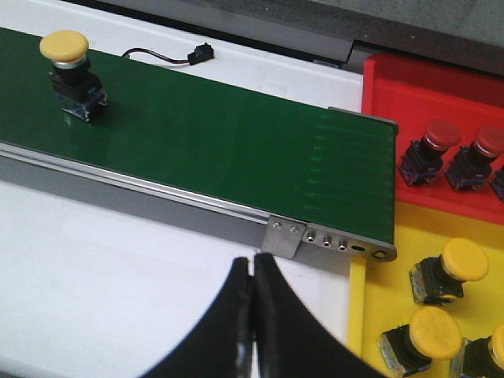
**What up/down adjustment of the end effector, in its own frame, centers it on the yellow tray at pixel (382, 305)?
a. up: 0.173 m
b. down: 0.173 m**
b. down: 0.173 m

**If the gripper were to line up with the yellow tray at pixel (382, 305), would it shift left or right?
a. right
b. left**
a. right

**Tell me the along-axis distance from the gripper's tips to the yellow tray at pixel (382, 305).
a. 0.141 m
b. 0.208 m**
b. 0.208 m

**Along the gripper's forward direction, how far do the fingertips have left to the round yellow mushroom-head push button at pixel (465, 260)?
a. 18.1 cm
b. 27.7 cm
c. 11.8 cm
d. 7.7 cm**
a. 18.1 cm

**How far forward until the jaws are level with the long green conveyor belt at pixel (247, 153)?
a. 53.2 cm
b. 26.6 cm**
b. 26.6 cm

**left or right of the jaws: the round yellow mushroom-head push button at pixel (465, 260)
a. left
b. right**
b. right

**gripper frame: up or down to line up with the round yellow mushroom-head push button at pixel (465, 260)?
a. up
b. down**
b. down

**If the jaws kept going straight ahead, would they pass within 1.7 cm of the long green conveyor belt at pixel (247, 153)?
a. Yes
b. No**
b. No

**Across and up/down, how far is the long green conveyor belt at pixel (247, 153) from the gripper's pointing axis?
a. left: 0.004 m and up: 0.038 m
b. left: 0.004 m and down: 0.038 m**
b. left: 0.004 m and down: 0.038 m

